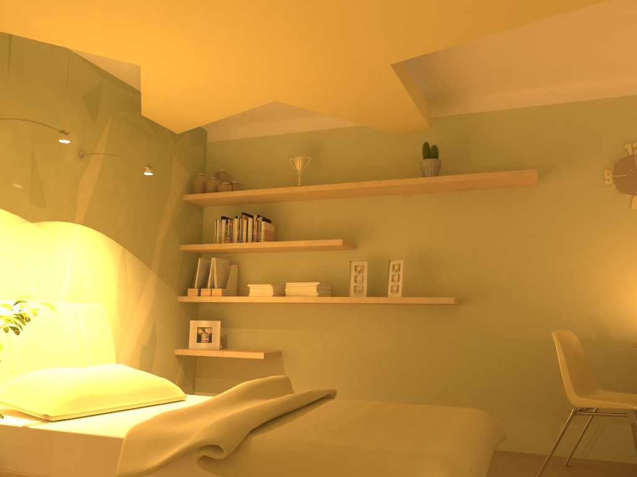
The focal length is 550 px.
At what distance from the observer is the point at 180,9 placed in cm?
240

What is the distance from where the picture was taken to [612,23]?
2919 mm

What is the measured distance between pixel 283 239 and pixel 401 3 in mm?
2321

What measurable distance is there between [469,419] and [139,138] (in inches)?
113

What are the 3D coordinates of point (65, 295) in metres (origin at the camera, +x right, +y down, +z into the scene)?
(-1.48, 0.34, 3.21)

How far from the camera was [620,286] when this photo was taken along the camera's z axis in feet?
11.3

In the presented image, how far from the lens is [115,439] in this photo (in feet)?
6.67

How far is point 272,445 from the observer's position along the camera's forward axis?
5.91ft

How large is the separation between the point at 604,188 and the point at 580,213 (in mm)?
215

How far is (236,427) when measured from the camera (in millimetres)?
1841

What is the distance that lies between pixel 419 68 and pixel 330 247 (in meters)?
1.36

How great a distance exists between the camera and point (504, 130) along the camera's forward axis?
384 centimetres

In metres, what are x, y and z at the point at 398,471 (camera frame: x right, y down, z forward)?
(0.24, 0.69, 1.63)

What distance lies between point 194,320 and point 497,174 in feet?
8.42

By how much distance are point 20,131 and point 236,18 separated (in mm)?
1393

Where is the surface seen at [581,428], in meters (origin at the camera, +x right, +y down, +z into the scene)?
(1.63, 1.18, 3.42)

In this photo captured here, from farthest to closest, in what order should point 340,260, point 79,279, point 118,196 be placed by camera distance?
point 340,260 > point 118,196 > point 79,279

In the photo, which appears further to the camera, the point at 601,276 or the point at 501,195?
the point at 501,195

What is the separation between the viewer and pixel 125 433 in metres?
2.09

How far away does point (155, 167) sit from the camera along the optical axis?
4.04m

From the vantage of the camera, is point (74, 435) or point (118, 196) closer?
point (74, 435)

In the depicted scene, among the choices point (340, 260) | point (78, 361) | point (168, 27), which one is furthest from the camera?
point (340, 260)

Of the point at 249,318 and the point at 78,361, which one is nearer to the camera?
the point at 78,361
